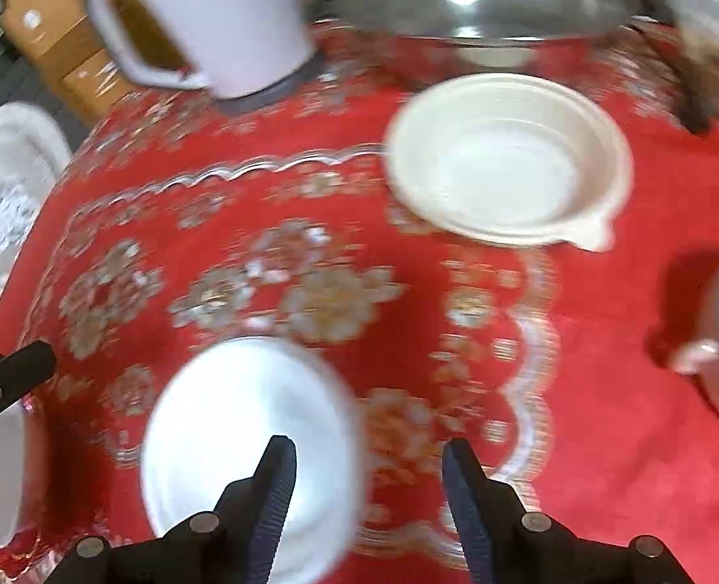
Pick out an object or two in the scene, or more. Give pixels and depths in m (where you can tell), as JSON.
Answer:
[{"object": "white kettle", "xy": [205, 6]}, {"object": "cream bowl", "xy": [510, 162], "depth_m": 0.264}]

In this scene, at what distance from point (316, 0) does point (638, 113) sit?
1.057 feet

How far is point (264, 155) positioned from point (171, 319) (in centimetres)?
16.9

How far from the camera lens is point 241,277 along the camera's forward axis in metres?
0.287

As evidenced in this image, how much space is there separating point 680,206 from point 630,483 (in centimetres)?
19.3

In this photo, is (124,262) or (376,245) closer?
(376,245)

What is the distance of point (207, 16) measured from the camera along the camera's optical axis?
0.297 m

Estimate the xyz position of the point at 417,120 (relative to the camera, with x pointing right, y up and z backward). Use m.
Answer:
(0.038, 0.116, -0.251)

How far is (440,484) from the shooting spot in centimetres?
18.5

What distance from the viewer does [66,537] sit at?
23.3 cm

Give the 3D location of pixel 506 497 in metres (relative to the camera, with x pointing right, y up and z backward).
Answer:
(0.036, -0.049, -0.083)

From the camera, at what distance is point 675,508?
5.43 inches

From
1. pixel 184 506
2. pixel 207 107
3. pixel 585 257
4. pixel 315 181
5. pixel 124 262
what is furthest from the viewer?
pixel 207 107

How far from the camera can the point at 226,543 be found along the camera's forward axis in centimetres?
7.0

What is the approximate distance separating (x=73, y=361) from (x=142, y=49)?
96.9 centimetres

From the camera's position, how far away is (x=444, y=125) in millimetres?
264

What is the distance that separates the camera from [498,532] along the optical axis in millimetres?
71
